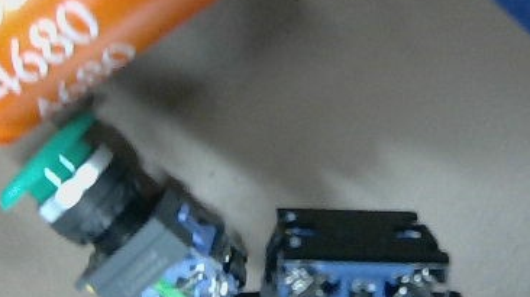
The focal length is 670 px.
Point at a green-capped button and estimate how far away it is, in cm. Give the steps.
Location: (55, 162)
Endpoints: (37, 152), (66, 180)
Size in pixels = √((66 − 37)² + (180 − 152)²) = 40 px
Real size ≈ 1.3 cm
Depth = focal length × real size / size in pixels = 670 × 1.3 / 40 = 21.8 cm
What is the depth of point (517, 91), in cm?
23.4
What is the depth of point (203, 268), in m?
0.219
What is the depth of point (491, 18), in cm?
22.9
